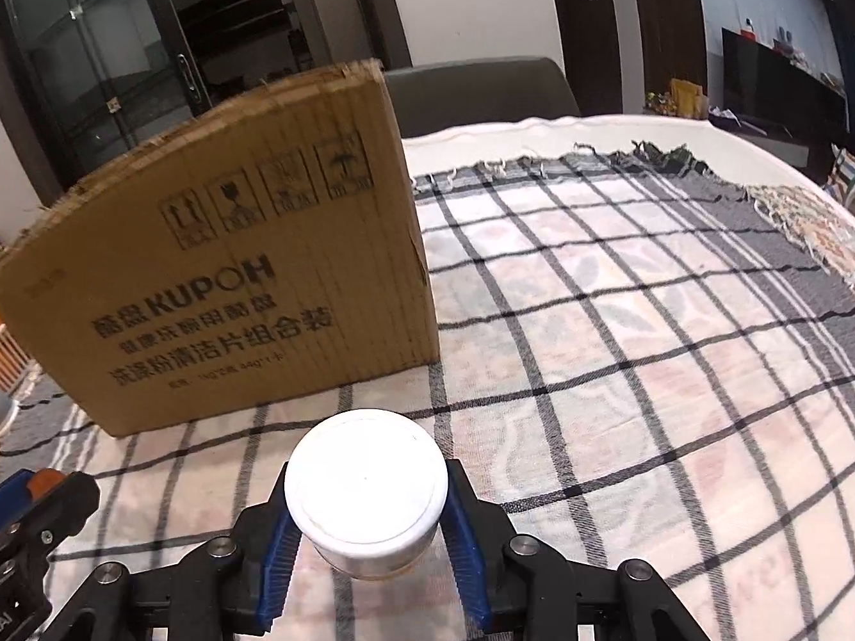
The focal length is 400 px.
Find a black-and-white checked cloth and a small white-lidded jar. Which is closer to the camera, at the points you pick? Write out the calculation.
Black-and-white checked cloth: at (653, 378), depth ≈ 17.1 cm
Small white-lidded jar: at (365, 479), depth ≈ 9.1 cm
Comparison: 9.1 < 17.1
Closer: small white-lidded jar
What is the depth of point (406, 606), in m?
0.136
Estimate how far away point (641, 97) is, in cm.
166.0
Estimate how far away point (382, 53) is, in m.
1.072
